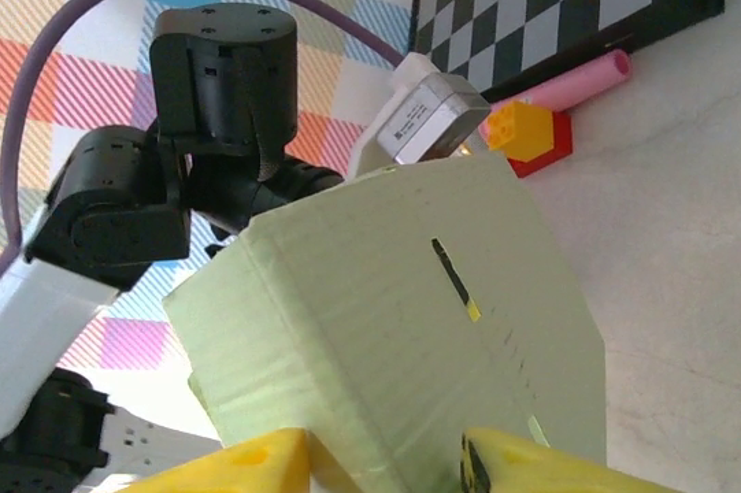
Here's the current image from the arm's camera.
planar gripper move to the checkerboard at (528, 2): right by 12.1 centimetres; up by 6.4 centimetres
end effector approach offset of the checkerboard at (528, 2): 41.1 centimetres
